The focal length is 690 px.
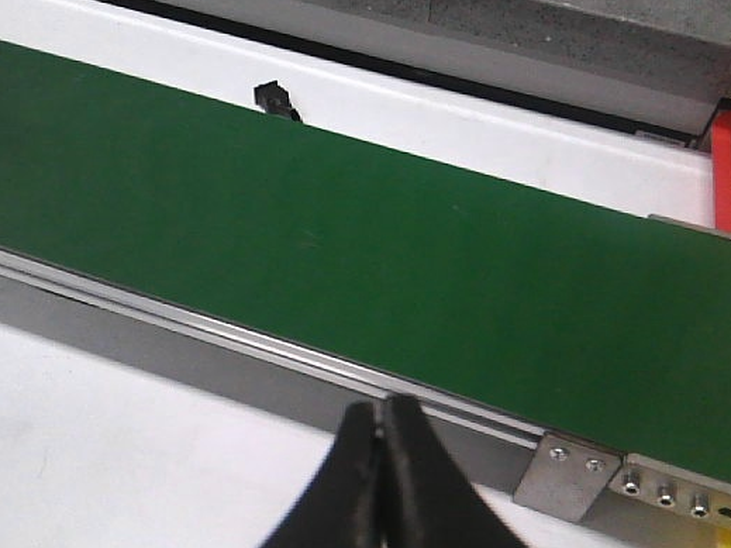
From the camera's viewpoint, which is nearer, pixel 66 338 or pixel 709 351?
pixel 709 351

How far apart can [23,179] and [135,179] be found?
5.7 cm

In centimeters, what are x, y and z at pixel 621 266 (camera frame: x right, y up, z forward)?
(13.3, 0.4, 35.9)

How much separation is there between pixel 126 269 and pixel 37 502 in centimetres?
11.6

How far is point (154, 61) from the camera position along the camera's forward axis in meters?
0.565

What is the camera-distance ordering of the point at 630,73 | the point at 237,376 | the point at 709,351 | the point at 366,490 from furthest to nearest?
the point at 630,73 → the point at 237,376 → the point at 709,351 → the point at 366,490

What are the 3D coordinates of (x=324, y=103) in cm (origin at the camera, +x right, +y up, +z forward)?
(-3.2, 13.4, 54.4)

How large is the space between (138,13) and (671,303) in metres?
0.498

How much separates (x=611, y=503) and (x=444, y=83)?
0.355m

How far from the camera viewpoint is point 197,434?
35.8 centimetres

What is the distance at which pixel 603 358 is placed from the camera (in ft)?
1.054

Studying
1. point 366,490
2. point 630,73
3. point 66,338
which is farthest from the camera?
point 630,73

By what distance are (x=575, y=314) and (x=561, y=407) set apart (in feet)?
0.178

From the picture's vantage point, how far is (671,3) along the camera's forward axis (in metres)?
0.491

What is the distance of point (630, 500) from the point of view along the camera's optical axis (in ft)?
1.121

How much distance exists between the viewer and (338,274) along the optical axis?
34.2 cm

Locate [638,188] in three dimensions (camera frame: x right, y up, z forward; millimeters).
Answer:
(200, 63, 505)

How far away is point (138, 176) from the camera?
376mm

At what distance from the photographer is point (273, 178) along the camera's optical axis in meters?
0.383

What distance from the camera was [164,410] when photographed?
36.6cm

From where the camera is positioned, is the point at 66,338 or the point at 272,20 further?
the point at 272,20

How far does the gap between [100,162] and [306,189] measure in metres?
0.113

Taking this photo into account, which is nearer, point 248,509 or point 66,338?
point 248,509
